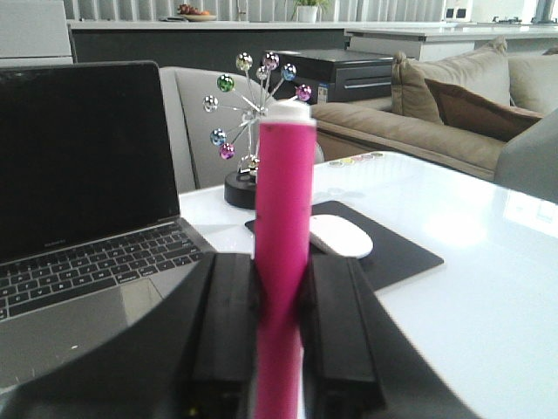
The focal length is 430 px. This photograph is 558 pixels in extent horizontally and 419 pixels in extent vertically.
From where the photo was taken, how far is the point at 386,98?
6.334 ft

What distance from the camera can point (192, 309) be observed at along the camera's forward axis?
86 millimetres

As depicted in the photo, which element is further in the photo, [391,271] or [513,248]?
[513,248]

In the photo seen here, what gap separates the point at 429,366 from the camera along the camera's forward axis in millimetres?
74

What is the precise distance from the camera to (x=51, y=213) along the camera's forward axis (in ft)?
1.630

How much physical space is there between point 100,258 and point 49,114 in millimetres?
170

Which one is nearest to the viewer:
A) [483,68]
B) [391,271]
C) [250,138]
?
[391,271]

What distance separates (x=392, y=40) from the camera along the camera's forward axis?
222.0 cm

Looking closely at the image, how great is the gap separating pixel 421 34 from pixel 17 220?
2034 millimetres

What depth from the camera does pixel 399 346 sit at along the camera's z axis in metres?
0.079

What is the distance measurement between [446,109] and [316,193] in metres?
0.925

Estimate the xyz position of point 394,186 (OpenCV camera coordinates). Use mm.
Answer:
(194, -6, 724)

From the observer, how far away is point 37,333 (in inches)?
14.63

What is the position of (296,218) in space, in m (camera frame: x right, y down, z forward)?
(0.004, 0.007, 0.104)

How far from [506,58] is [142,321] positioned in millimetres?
2365

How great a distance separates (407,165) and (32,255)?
2.083 ft

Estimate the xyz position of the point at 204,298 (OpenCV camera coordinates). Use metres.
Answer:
(-0.016, 0.023, 0.093)

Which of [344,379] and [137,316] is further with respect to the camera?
[137,316]

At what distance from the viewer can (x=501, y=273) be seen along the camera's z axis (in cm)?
48.6

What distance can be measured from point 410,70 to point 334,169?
3.383 feet

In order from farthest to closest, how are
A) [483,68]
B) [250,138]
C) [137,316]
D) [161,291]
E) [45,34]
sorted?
[45,34] → [483,68] → [250,138] → [161,291] → [137,316]

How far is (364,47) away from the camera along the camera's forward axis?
2381 mm
